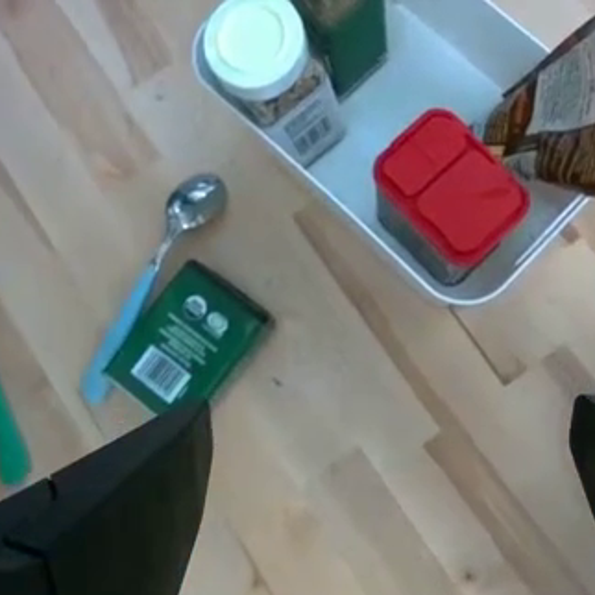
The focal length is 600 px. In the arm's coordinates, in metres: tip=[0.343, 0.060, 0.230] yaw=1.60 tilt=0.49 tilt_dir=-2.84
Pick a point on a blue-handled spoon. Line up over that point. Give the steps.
Blue-handled spoon: at (198, 200)
Spot straight below the gripper: (426, 410)
Gap right in the image ≈ -0.134 m
Gap up in the image ≈ 0.124 m
Image right, in the arm's axes = (cos(yaw), sin(yaw)) = (cos(1.60), sin(1.60)) = (-0.029, 1.000)
Image up, in the arm's axes = (-sin(yaw), cos(yaw)) = (-1.000, -0.029)
Move = gap right × image right + gap up × image up = -0.134 × (-0.029, 1.000) + 0.124 × (-1.000, -0.029) = (-0.120, -0.138) m
New position = tip + move = (0.343, 0.060) + (-0.120, -0.138) = (0.223, -0.078) m
Length of the move = √((-0.120)² + (-0.138)²) = 0.183 m
Already lined up (within 0.02 m)? 0.183 ≥ 0.02, so no
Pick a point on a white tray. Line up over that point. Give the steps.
White tray: at (466, 52)
Spot straight below the gripper: (426, 410)
Gap right in the image ≈ 0.025 m
Gap up in the image ≈ 0.210 m
Image right, in the arm's axes = (cos(yaw), sin(yaw)) = (cos(1.60), sin(1.60)) = (-0.029, 1.000)
Image up, in the arm's axes = (-sin(yaw), cos(yaw)) = (-1.000, -0.029)
Move = gap right × image right + gap up × image up = 0.025 × (-0.029, 1.000) + 0.210 × (-1.000, -0.029) = (-0.211, 0.019) m
New position = tip + move = (0.343, 0.060) + (-0.211, 0.019) = (0.132, 0.079) m
Length of the move = √((-0.211)² + 0.019²) = 0.212 m
Already lined up (within 0.02 m)? 0.212 ≥ 0.02, so no
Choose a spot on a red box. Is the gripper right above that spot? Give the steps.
Red box: at (453, 200)
Spot straight below the gripper: (426, 410)
Gap right in the image ≈ 0.014 m
Gap up in the image ≈ 0.094 m
Image right, in the arm's axes = (cos(yaw), sin(yaw)) = (cos(1.60), sin(1.60)) = (-0.029, 1.000)
Image up, in the arm's axes = (-sin(yaw), cos(yaw)) = (-1.000, -0.029)
Move = gap right × image right + gap up × image up = 0.014 × (-0.029, 1.000) + 0.094 × (-1.000, -0.029) = (-0.094, 0.011) m
New position = tip + move = (0.343, 0.060) + (-0.094, 0.011) = (0.249, 0.071) m
Length of the move = √((-0.094)² + 0.011²) = 0.095 m
Lined up (within 0.02 m)? 0.095 ≥ 0.02, so no
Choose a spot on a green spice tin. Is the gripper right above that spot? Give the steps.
Green spice tin: at (202, 326)
Spot straight below the gripper: (426, 410)
Gap right in the image ≈ -0.121 m
Gap up in the image ≈ 0.046 m
Image right, in the arm's axes = (cos(yaw), sin(yaw)) = (cos(1.60), sin(1.60)) = (-0.029, 1.000)
Image up, in the arm's axes = (-sin(yaw), cos(yaw)) = (-1.000, -0.029)
Move = gap right × image right + gap up × image up = -0.121 × (-0.029, 1.000) + 0.046 × (-1.000, -0.029) = (-0.042, -0.122) m
New position = tip + move = (0.343, 0.060) + (-0.042, -0.122) = (0.301, -0.062) m
Length of the move = √((-0.042)² + (-0.122)²) = 0.129 m
Lined up (within 0.02 m)? 0.129 ≥ 0.02, so no
